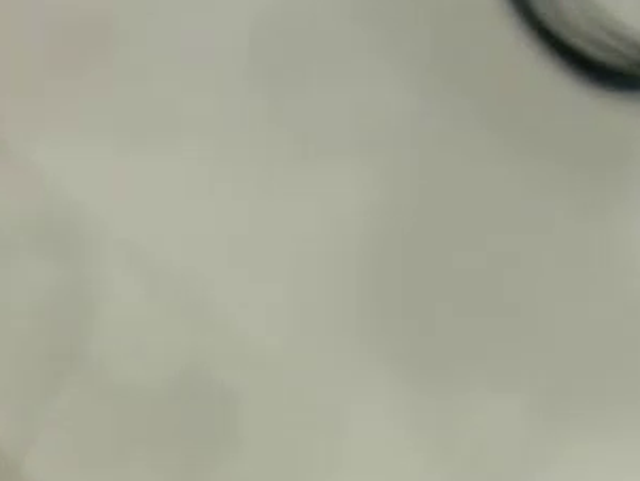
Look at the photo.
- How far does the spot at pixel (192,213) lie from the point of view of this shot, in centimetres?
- About 39.0 cm.
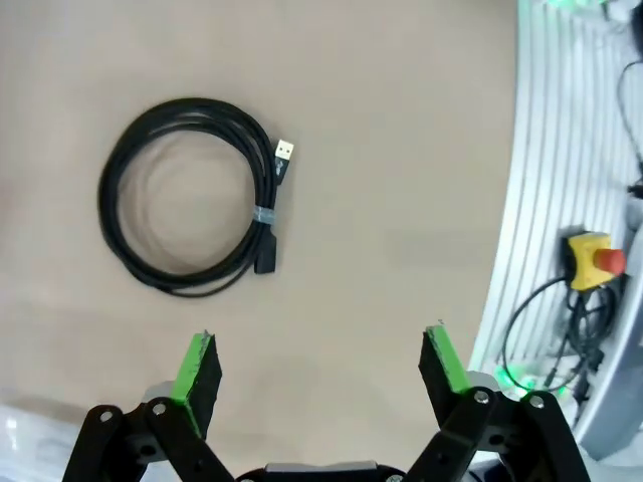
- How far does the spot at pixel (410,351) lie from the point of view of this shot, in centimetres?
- About 33.4 cm.
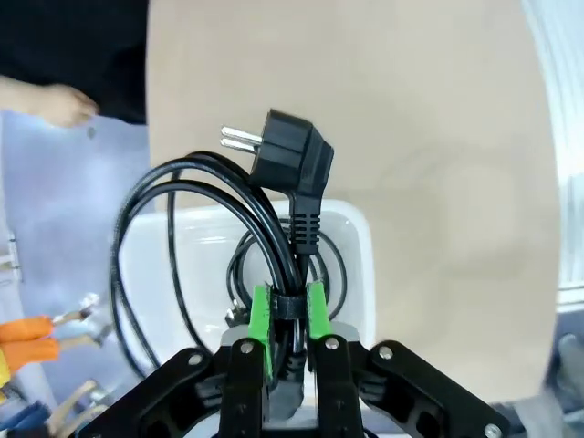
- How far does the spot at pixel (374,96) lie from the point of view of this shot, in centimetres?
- About 38.6 cm.
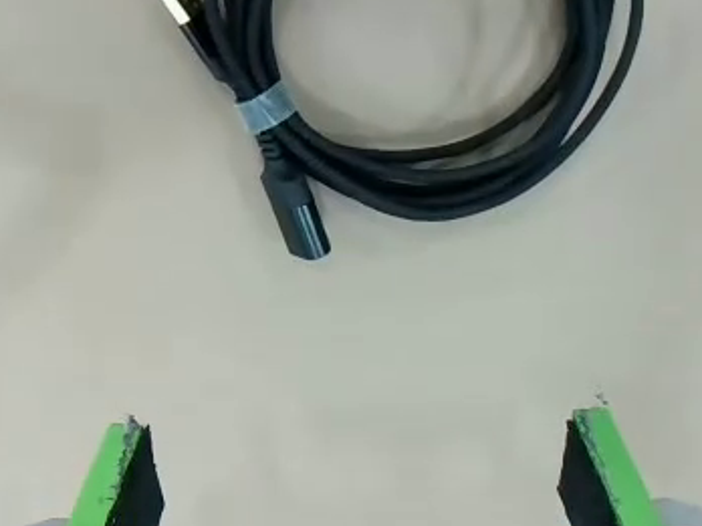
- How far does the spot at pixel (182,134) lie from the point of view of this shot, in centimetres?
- About 23.2 cm.
